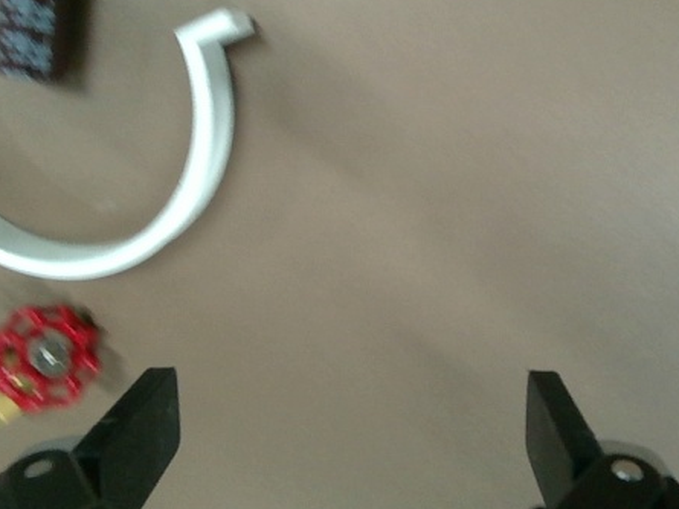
Q1. If the robot exchanged the positions of the black block at (38, 25) and the white curved strip at (188, 203), would the black block at (38, 25) appear on the right or left of the white curved strip at (188, 203)?
A1. Right.

Q2. To put the black block at (38, 25) dead centre, is aiming the camera a bit more to the left the correct fix?
A2. Yes.

Q3. When a scanner sweeps this picture from top to bottom, does it reach the red handwheel valve at (41, 357) earlier than the black block at (38, 25)?
A3. No.

Q4. If a robot misplaced the white curved strip at (188, 203) onto the red handwheel valve at (41, 357)'s location, which direction in the image fixes it, right or left?
A4. Right.

Q5. Scanning the photo bottom row first and moving up, which gets encountered later, the black block at (38, 25) or the white curved strip at (188, 203)?
A5. The black block.

Q6. If a horizontal line swept up the image from its bottom edge, which would it touch first, the white curved strip at (188, 203) or the red handwheel valve at (41, 357)?
A6. The red handwheel valve.

